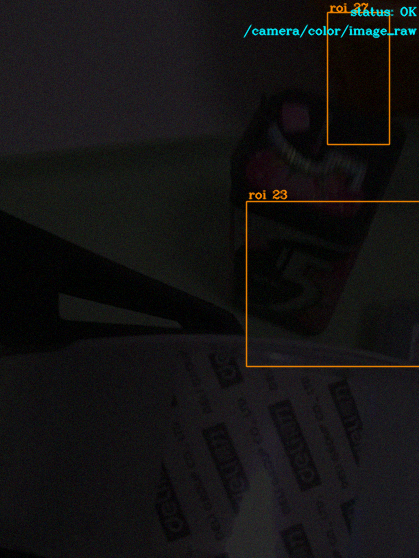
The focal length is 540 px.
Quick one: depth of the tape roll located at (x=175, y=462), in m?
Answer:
0.07m.
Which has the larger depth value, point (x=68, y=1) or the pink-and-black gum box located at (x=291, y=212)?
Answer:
Point (x=68, y=1).
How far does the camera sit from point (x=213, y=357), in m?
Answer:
0.08m.
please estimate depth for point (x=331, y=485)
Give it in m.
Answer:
0.08m.
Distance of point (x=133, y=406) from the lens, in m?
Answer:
0.08m.
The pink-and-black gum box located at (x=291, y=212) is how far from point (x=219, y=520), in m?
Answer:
0.10m.
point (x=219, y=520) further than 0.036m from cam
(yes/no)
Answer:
Yes.
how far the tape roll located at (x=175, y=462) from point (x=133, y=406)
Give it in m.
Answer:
0.01m.
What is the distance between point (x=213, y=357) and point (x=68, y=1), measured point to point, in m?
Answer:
0.31m.
